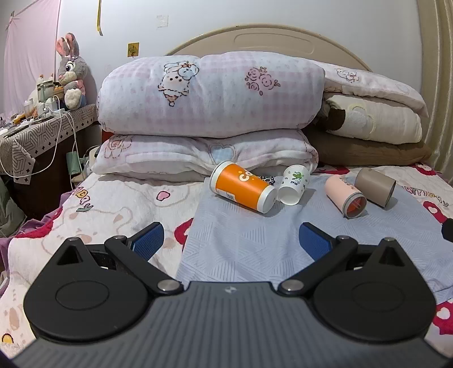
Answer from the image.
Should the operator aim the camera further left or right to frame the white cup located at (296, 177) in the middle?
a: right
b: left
a: right
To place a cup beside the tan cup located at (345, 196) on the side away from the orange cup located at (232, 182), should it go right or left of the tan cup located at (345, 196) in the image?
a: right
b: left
a: right
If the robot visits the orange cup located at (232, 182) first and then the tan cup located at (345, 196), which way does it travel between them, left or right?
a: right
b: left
a: right
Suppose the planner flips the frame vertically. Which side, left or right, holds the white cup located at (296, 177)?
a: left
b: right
b: right
